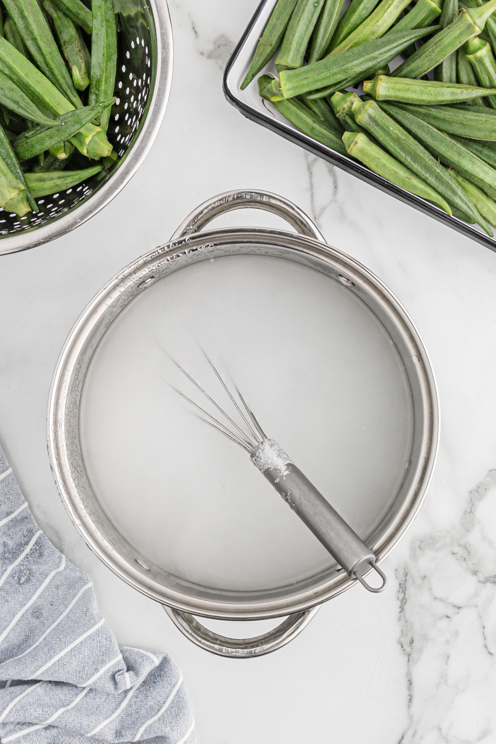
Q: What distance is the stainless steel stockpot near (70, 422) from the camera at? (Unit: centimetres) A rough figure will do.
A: 46 centimetres, roughly.
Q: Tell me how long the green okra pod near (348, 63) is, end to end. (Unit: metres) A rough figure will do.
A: It comes to about 0.16 metres.
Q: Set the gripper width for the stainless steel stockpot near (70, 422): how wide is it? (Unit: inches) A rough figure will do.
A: Just about 10 inches.
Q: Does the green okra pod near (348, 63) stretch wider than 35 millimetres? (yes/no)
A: No.
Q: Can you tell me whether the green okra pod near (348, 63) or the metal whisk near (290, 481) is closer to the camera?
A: The metal whisk is the nearer one.
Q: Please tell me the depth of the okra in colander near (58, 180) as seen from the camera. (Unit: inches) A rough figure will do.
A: Approximately 19 inches.
